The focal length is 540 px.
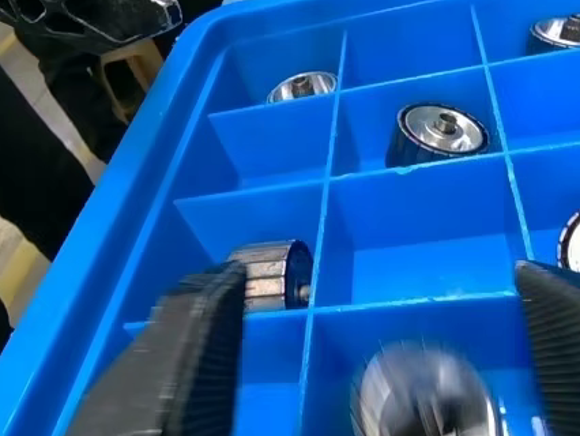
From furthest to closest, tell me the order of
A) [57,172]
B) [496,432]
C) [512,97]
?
1. [57,172]
2. [512,97]
3. [496,432]

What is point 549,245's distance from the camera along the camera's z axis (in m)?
0.17

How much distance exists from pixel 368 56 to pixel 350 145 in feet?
0.17

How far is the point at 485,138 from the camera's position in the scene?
0.18 metres

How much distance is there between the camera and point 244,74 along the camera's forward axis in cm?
24.5

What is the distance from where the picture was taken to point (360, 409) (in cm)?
12.5

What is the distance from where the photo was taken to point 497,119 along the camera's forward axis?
0.563 feet

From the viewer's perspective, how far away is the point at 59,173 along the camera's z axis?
87.6cm

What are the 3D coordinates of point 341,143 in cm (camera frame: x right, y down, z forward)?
(1.8, -2.7, 19.2)

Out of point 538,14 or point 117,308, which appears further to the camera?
point 538,14

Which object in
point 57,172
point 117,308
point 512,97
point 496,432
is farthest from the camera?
point 57,172

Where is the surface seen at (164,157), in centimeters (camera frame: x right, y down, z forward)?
(-4.4, -2.1, 19.0)

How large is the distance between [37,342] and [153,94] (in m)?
0.11

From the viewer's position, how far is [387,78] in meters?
0.23

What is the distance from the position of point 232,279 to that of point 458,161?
96 millimetres

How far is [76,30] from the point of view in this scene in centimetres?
12.6

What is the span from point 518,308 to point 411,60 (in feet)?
0.44

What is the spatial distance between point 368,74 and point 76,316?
0.16 meters

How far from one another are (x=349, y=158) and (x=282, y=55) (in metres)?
0.07

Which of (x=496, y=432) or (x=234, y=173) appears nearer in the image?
(x=496, y=432)

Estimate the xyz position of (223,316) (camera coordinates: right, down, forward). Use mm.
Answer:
(-10, 15, 83)

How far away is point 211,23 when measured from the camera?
0.24m

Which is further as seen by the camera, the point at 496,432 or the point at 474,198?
the point at 474,198
